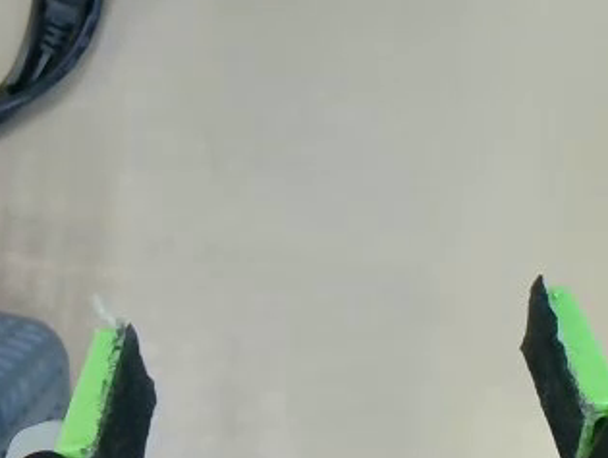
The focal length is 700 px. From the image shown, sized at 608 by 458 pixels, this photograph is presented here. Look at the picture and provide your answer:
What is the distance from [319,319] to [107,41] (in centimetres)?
15.4

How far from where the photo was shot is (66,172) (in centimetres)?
30.1

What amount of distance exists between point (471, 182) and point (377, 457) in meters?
0.14

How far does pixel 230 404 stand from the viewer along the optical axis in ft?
1.04

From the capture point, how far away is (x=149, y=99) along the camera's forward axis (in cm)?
29.4

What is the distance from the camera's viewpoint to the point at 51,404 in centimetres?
29.4

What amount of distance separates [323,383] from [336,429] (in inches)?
0.97

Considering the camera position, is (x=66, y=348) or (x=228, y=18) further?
(x=66, y=348)

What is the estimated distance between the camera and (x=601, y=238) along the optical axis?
0.30 m

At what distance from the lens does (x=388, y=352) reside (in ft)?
1.02

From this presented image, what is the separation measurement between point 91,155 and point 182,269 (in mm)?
64

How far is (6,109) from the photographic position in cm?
28.0

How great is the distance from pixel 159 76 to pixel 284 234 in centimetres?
8.7

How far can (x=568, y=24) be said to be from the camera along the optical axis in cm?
28.3

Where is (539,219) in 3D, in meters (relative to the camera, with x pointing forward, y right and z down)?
(0.299, 0.104, -0.003)

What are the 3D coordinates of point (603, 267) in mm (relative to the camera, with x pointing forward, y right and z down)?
(303, 137, 20)

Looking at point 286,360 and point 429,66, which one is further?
point 286,360

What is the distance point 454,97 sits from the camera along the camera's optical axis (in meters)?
0.29

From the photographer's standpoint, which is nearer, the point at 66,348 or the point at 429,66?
the point at 429,66

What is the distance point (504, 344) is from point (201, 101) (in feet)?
0.57

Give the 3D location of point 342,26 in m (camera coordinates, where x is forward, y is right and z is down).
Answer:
(0.286, 0.016, -0.085)
